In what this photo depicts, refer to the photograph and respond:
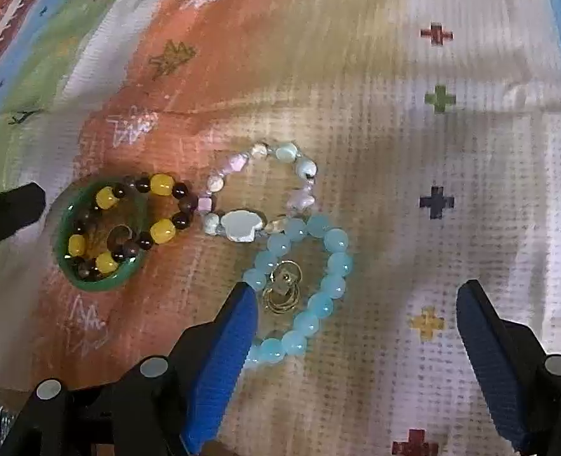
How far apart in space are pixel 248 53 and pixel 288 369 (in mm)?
192

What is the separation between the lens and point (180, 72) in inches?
10.12

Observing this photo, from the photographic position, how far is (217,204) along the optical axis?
0.21 metres

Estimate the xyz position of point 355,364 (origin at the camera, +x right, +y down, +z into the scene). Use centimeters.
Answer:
(3.1, 6.1, 16.5)

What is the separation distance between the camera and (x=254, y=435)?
16.8 centimetres

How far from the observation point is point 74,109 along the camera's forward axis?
0.27m

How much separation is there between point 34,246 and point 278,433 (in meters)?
0.21

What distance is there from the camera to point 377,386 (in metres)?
0.16

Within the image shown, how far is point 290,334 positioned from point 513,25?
227mm

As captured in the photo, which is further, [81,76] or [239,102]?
[81,76]

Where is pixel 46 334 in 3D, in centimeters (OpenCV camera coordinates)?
(-15.6, 7.0, 21.4)

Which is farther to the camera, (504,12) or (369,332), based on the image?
(504,12)

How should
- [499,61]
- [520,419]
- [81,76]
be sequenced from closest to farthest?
[520,419] < [499,61] < [81,76]

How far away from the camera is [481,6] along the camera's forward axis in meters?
0.20

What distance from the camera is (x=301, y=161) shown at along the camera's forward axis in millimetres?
203

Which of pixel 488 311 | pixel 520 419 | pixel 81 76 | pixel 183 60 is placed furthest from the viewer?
pixel 81 76

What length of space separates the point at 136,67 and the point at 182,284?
0.18 m

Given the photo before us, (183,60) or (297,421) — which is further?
(183,60)

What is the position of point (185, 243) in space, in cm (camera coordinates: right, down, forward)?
(-5.3, 0.9, 21.3)

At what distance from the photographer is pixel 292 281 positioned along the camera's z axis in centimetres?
18.6

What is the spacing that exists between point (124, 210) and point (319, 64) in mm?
147

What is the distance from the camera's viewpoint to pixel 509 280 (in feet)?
0.50

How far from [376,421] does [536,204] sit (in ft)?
0.41
